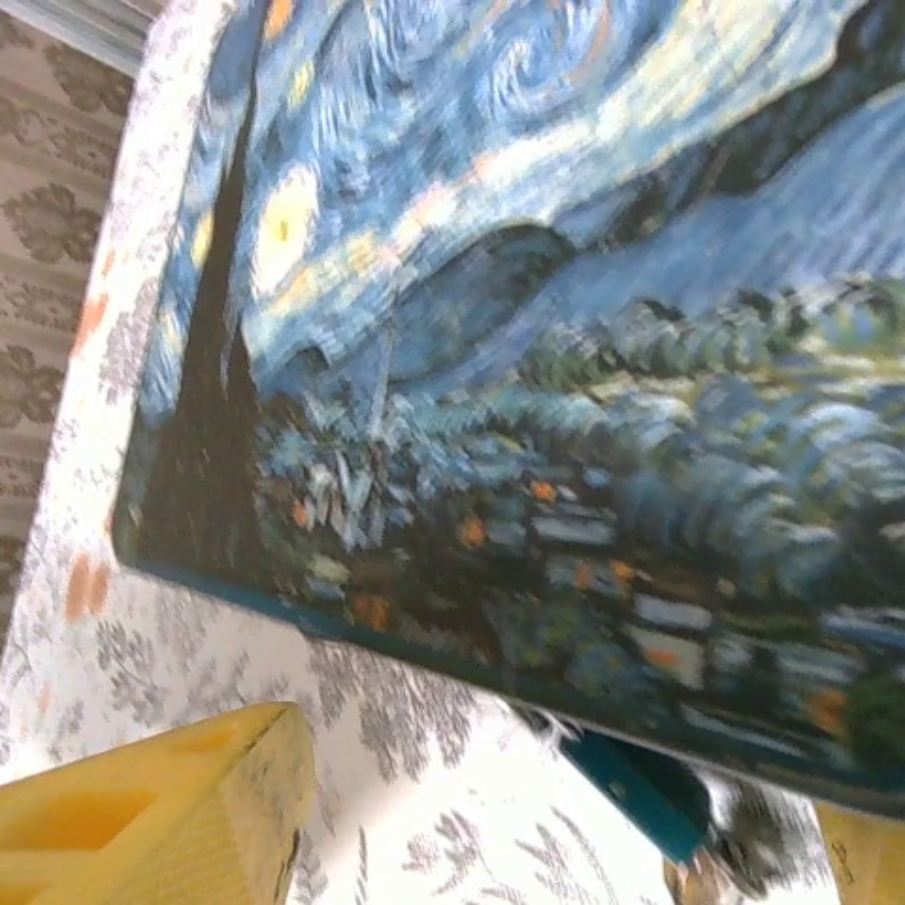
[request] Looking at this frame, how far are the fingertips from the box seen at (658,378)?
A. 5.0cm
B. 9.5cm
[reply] A
